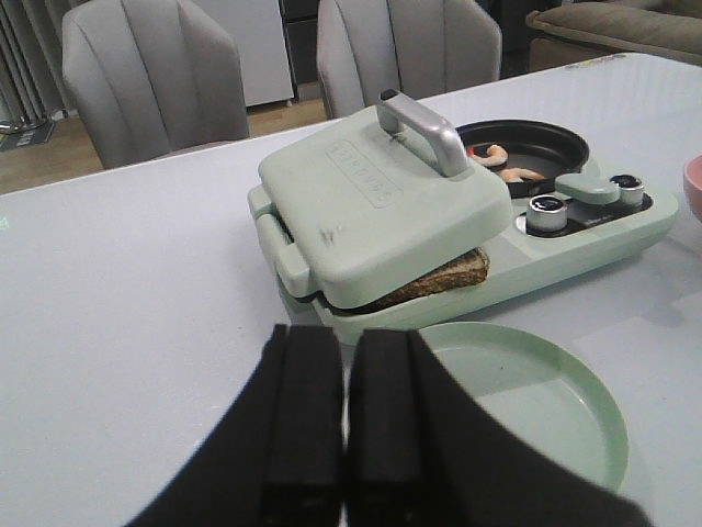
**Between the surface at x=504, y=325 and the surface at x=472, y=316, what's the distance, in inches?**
1.8 in

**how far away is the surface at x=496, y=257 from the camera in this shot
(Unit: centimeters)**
45.1 cm

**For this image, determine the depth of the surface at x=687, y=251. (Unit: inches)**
20.6 in

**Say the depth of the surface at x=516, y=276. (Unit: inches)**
17.4 in

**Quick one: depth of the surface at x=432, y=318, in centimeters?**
43.3 cm

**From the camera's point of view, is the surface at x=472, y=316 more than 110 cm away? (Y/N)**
N

